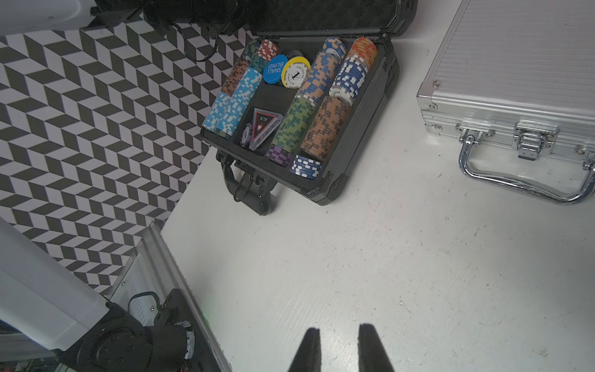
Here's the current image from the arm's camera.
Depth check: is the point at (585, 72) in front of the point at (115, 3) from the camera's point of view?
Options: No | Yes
Yes

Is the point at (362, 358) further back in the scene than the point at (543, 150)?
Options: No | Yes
No

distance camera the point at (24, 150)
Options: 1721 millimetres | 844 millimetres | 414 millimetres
414 millimetres

